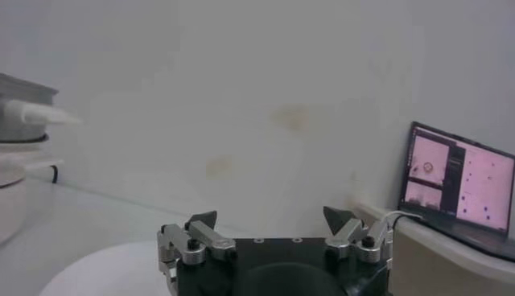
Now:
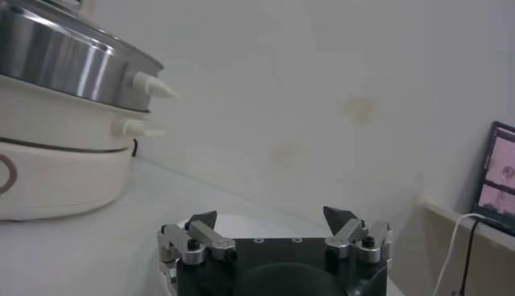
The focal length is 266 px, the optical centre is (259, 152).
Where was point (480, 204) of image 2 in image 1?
[406, 199]
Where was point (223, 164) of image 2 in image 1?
[155, 182]
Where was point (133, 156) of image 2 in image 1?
[54, 183]
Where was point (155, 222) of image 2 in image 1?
[58, 260]
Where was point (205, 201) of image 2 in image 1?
[131, 225]
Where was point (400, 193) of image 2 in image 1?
[335, 196]
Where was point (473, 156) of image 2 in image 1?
[398, 155]
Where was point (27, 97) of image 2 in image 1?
out of view
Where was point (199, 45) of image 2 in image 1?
[120, 60]
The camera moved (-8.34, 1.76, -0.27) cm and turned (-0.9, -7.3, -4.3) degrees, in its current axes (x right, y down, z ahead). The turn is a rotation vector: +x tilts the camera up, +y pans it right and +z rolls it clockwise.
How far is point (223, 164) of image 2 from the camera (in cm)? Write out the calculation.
Match in image 1: (155, 182)
Lens distortion: small
With the camera's turn undone = (155, 182) rotated by (0.9, 7.3, 4.3) degrees = (191, 170)
Shift in x = 191 - 223 = -32 px
Pixels from centre = 191 - 259 = -68 px
Depth = (focal length * move right - pixels from centre * move ahead) / shift = (266 * (-8.34) - (-68) * (-0.27)) / (-32) = (-2218.44 - 18.36) / (-32) = -2236.8 / (-32) = 69.9 cm
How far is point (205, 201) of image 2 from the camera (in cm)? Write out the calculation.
Match in image 1: (131, 225)
Lens distortion: small
With the camera's turn undone = (131, 225) rotated by (0.9, 7.3, 4.3) degrees = (166, 209)
Shift in x = 166 - 205 = -39 px
Pixels from centre = 166 - 259 = -93 px
Depth = (focal length * move right - pixels from centre * move ahead) / shift = (266 * (-8.34) - (-93) * (-0.27)) / (-39) = (-2218.44 - 25.11) / (-39) = -2243.55 / (-39) = 57.5 cm
